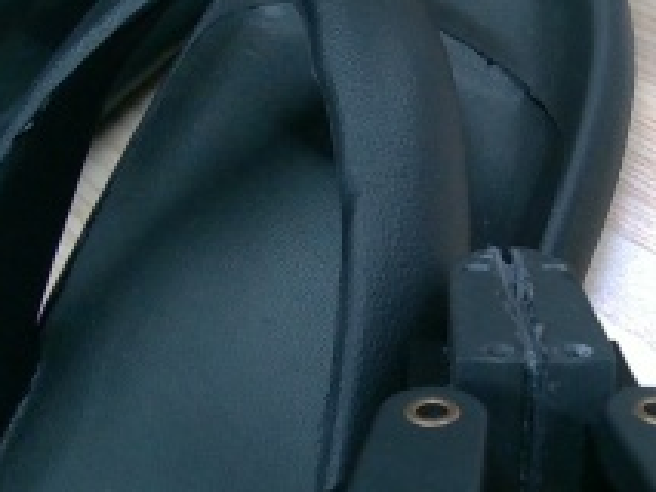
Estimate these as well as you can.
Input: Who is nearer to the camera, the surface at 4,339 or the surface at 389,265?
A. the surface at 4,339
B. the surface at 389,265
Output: B
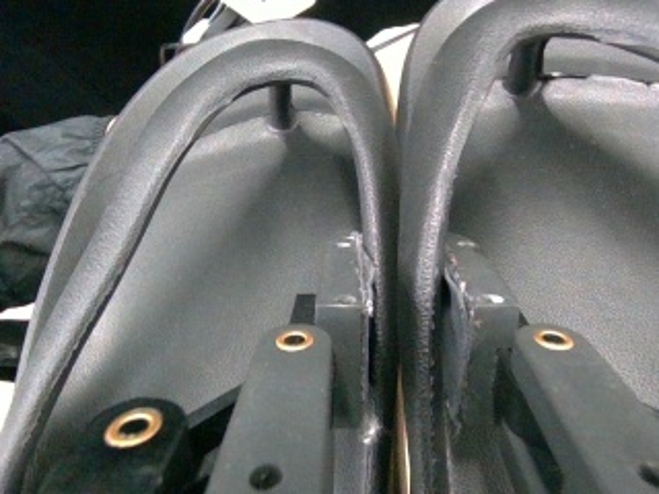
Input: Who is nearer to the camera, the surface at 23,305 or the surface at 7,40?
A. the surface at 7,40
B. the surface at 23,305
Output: B
